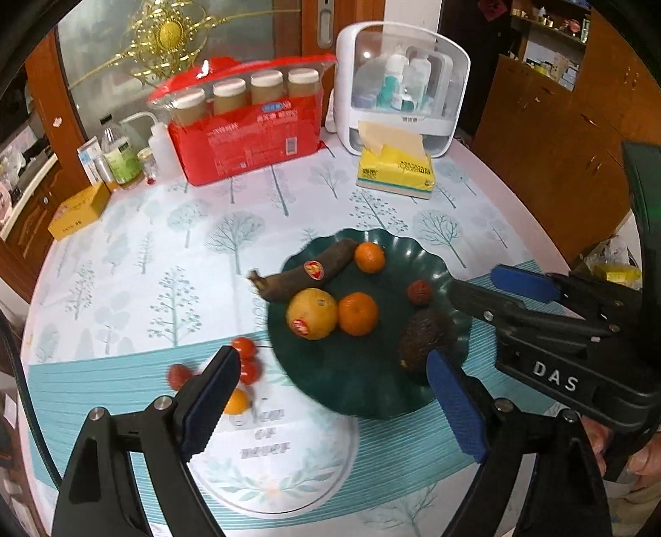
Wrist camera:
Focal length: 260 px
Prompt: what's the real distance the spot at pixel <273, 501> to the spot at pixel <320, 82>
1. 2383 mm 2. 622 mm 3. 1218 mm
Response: 2

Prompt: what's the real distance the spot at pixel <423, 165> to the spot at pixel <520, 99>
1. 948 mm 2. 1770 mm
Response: 2

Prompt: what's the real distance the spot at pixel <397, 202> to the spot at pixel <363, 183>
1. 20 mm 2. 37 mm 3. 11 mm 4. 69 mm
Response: 4

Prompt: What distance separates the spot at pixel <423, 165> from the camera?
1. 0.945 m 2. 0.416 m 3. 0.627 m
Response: 2

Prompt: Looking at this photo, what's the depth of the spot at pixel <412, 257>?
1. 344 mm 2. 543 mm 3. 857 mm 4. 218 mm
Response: 1

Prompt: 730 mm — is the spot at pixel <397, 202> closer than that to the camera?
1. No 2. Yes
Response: 2

